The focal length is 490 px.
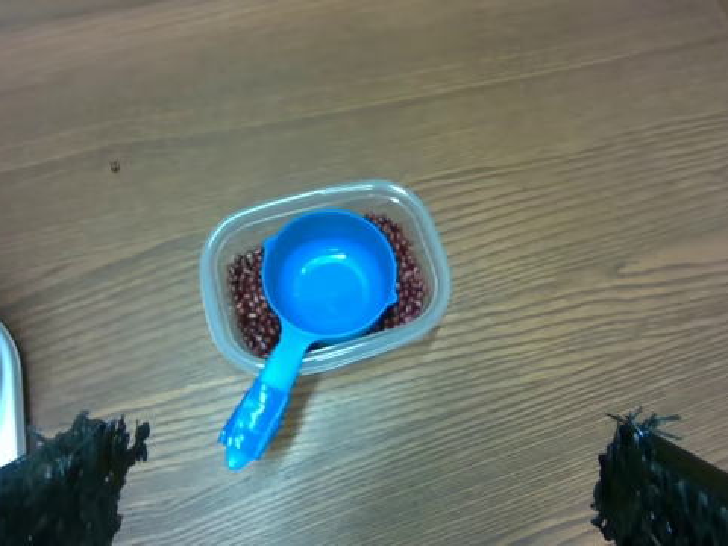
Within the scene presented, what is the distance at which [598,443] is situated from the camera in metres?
0.368

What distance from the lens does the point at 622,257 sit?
41.9 centimetres

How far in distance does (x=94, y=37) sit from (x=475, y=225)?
0.393 meters

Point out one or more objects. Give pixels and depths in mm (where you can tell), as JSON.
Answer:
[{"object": "clear tub", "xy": [213, 281]}, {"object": "blue scoop", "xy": [326, 285], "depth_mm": 361}]

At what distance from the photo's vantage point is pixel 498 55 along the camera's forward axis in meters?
0.483

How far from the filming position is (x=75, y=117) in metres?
0.430

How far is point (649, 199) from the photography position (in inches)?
17.31

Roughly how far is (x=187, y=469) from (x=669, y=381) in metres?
0.373

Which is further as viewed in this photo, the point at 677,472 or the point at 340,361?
the point at 340,361

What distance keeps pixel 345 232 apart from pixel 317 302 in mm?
54

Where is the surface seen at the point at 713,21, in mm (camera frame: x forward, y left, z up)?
(516, -375, 269)

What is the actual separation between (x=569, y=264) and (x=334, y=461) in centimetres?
24.9

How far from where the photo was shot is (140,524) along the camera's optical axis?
0.333 m

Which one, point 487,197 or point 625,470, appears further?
point 487,197

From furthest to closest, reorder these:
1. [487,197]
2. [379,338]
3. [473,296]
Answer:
[487,197], [473,296], [379,338]

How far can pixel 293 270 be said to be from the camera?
0.356 meters

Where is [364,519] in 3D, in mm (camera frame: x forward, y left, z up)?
(342, -1, -172)

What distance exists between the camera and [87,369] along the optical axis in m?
0.363
